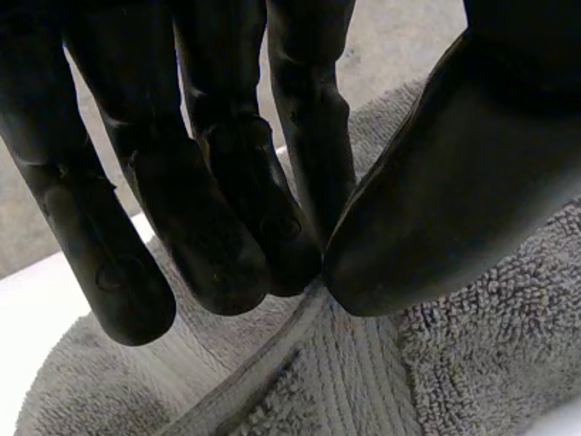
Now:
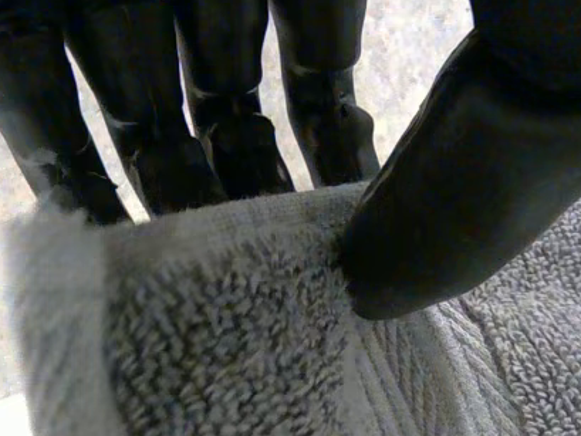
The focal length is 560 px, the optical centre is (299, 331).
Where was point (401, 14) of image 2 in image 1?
out of view
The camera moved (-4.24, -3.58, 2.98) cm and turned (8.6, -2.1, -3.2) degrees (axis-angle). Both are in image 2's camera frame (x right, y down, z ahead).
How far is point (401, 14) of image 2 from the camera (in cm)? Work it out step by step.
In image 1: out of view, so can't triangulate
Depth ~ 73.9 cm
